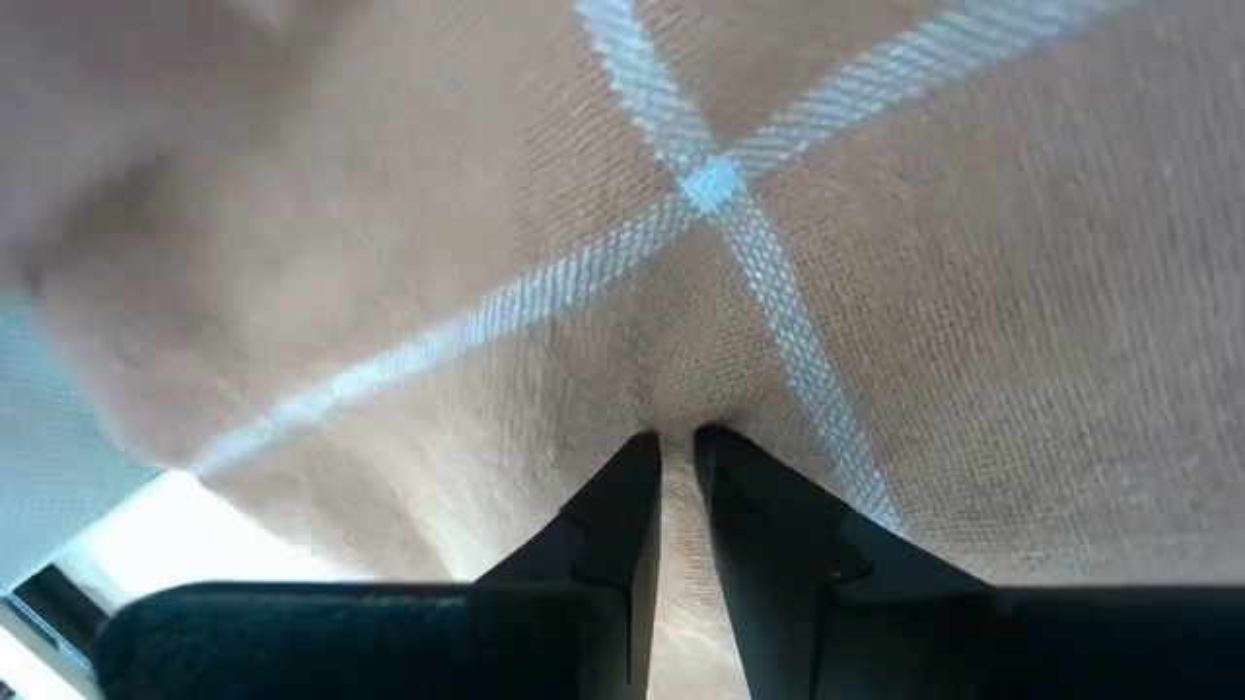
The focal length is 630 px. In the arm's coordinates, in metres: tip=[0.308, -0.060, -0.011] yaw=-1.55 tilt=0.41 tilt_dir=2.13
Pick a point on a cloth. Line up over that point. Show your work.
Cloth: pixel (677, 452)
Going straight down, the gripper lands at: (686, 465)
Offset right in the image ≈ -0.001 m
Offset up in the image ≈ 0.003 m
Image right, in the arm's axes = (cos(yaw), sin(yaw)) = (cos(-1.55), sin(-1.55)) = (0.021, -1.000)
Image up, in the arm's axes = (-sin(yaw), cos(yaw)) = (1.000, 0.021)
Move = offset right × image right + offset up × image up = -0.001 × (0.021, -1.000) + 0.003 × (1.000, 0.021) = (0.003, 0.001) m
Target = tip + move = (0.308, -0.060) + (0.003, 0.001) = (0.311, -0.059) m
Length of the move = √(0.003² + 0.001²) = 0.003 m
Already lined up (within 0.02 m)? 0.003 < 0.02, so yes
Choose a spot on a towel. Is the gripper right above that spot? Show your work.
Towel: pixel (677, 413)
Going straight down, the gripper lands at: (686, 465)
Offset right in the image ≈ -0.002 m
Offset up in the image ≈ 0.011 m
Image right, in the arm's axes = (cos(yaw), sin(yaw)) = (cos(-1.55), sin(-1.55)) = (0.021, -1.000)
Image up, in the arm's axes = (-sin(yaw), cos(yaw)) = (1.000, 0.021)
Move = offset right × image right + offset up × image up = -0.002 × (0.021, -1.000) + 0.011 × (1.000, 0.021) = (0.011, 0.002) m
Target = tip + move = (0.308, -0.060) + (0.011, 0.002) = (0.319, -0.058) m
Length of the move = √(0.011² + 0.002²) = 0.011 m
Lined up (within 0.02 m)? 0.011 < 0.02, so yes
